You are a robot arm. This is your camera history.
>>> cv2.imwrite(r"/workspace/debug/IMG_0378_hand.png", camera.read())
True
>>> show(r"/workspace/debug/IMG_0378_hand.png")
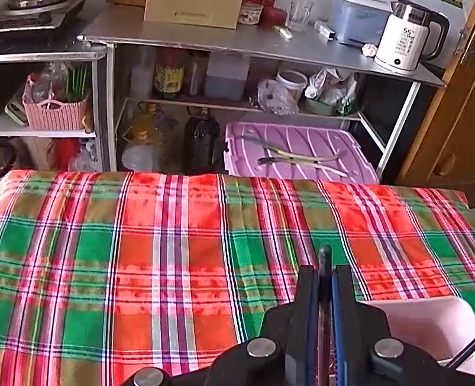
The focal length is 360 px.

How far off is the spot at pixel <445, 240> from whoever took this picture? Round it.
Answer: 50 centimetres
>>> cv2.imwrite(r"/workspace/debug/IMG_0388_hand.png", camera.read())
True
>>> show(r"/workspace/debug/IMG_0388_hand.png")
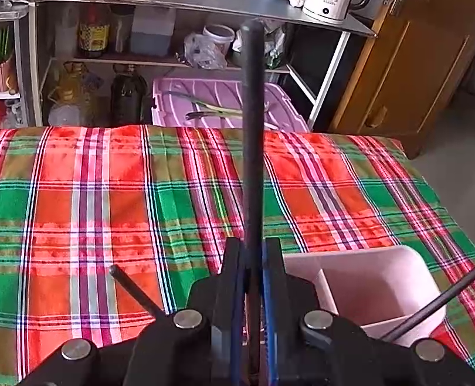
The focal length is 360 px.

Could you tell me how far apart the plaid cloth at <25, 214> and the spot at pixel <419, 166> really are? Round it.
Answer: 210 centimetres
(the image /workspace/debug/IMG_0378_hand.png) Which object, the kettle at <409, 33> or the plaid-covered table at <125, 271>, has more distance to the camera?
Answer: the kettle
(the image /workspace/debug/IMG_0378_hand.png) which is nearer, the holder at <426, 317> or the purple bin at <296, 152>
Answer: the holder
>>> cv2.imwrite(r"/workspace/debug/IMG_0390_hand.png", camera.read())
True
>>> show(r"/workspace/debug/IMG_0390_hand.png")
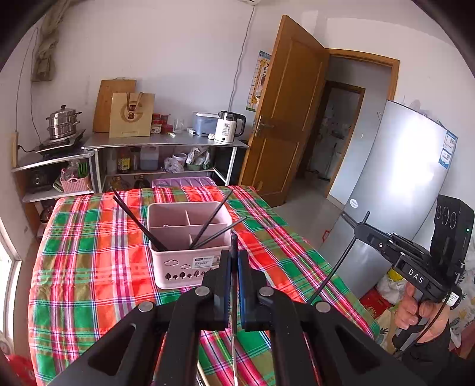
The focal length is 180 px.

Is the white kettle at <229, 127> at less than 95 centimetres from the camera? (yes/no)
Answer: no
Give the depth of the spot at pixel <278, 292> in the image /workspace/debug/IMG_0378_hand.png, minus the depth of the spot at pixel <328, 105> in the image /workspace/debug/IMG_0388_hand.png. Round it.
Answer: -100 centimetres
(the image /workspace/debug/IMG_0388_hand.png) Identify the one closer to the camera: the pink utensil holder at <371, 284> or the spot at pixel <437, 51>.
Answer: the pink utensil holder at <371, 284>
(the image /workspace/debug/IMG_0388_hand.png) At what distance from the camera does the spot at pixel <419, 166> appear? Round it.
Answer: 196 centimetres
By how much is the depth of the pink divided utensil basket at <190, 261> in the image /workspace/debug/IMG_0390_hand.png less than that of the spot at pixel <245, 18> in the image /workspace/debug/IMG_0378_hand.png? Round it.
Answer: 88 centimetres
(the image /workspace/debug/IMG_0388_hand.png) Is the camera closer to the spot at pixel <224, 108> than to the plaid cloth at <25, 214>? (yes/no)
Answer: no
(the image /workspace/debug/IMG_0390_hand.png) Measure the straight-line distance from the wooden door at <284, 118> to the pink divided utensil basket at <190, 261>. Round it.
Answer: 153 centimetres
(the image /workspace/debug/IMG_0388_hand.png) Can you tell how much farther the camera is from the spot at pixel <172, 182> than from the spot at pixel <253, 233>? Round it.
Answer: 32 centimetres
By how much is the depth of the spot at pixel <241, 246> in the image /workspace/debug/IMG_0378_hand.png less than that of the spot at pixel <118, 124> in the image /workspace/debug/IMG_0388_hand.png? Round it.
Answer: 101 centimetres
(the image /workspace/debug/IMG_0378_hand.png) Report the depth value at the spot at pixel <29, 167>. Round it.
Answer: 135 centimetres
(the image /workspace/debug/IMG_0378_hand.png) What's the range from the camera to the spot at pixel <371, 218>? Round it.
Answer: 52 centimetres
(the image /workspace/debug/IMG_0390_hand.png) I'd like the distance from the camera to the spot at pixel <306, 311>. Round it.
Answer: 7 centimetres
